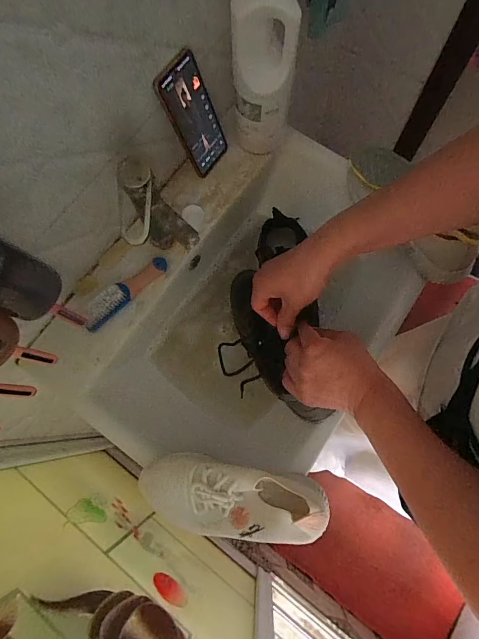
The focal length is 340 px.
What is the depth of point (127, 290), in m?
0.530
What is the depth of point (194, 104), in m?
0.522
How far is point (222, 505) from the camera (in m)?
0.386
